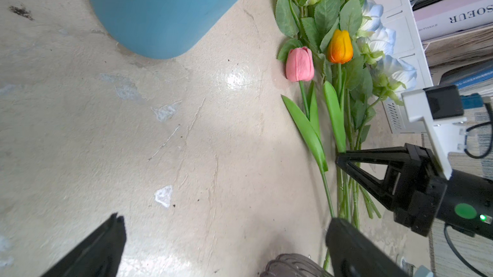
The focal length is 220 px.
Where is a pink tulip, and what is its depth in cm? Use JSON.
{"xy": [299, 63], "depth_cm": 27.4}
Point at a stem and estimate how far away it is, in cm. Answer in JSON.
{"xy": [301, 84], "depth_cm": 28.9}
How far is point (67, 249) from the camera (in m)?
0.15
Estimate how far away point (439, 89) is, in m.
0.22
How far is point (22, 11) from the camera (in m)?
0.15
